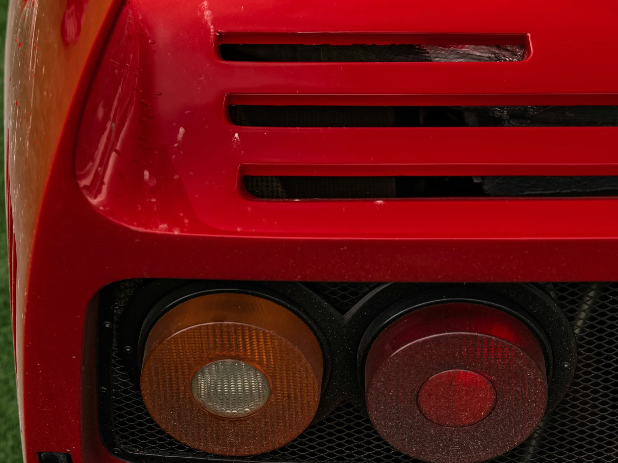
Input: Say how far the taillight cluster at (x=397, y=364) is from the clear lens insert at (x=230, y=388). Reply in plain English.
Output: I'd say 12.1 cm.
Input: Say how far the red taillight lens at (x=454, y=382) is from the amber turn signal lens at (x=231, y=373). Reply in plain English.
Output: I'd say 15.9 cm.
Input: Say how far the surface at (x=530, y=384) is from the surface at (x=408, y=160). Reply in plain English.
Output: I'd say 18.9 cm.
Input: Say how far the surface at (x=455, y=387) is from the surface at (x=429, y=407). Reply in plain English.
Output: I'd say 2.7 cm.
